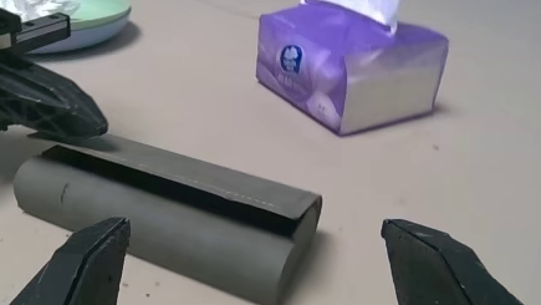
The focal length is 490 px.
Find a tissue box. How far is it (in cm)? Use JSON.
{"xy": [358, 76], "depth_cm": 33.5}
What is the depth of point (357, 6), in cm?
36.8
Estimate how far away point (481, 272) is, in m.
0.092
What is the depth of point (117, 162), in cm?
25.5
